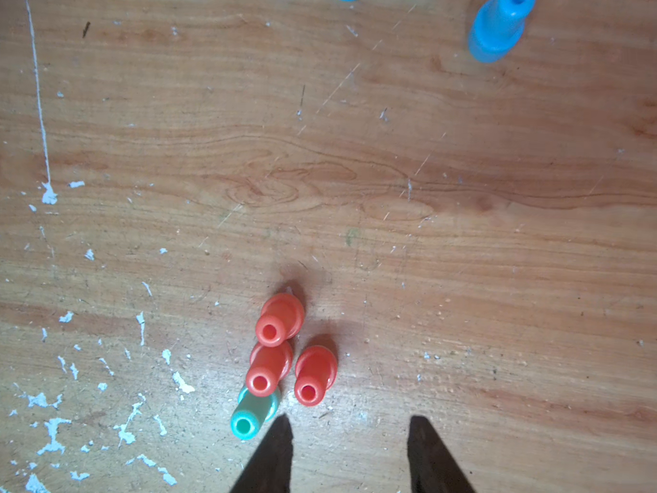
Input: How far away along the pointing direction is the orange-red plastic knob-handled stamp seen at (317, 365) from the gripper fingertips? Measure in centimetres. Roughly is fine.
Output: 8
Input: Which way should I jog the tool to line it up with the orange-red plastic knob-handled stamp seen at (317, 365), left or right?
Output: left
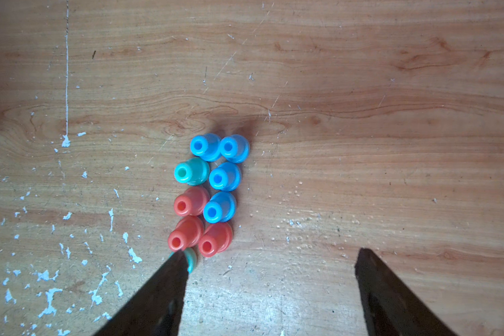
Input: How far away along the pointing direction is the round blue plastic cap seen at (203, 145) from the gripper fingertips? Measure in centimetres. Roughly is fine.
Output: 11
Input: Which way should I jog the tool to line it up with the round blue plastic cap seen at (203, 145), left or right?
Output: left
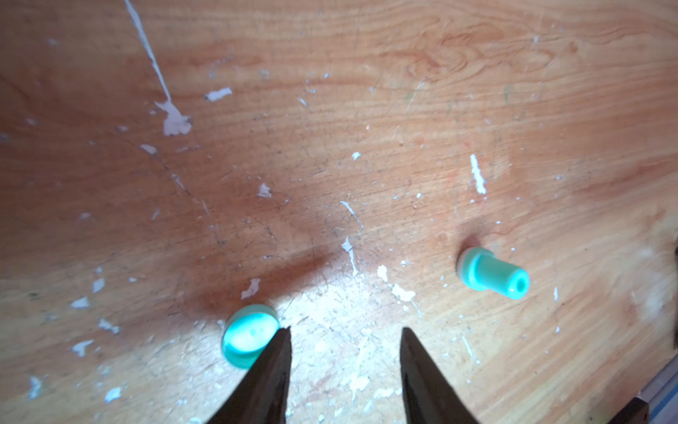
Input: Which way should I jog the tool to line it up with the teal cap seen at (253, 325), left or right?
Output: left
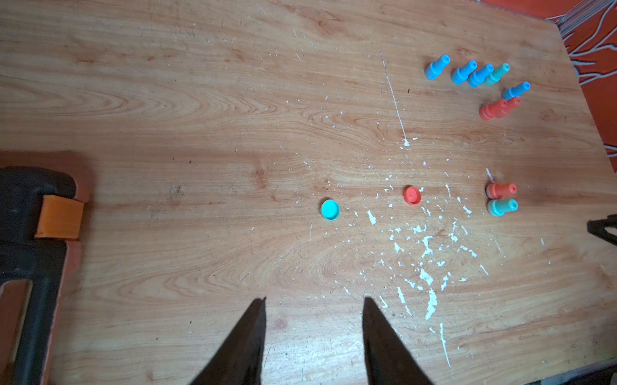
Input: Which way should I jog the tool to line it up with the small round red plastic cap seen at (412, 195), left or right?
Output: right
